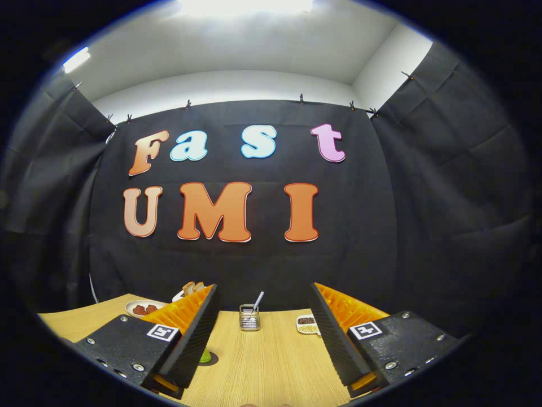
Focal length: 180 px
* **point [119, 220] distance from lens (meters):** 0.712
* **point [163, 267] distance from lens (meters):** 0.677
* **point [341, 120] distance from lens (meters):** 1.019
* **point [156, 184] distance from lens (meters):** 0.791
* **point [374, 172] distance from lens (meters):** 0.925
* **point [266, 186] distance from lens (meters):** 0.831
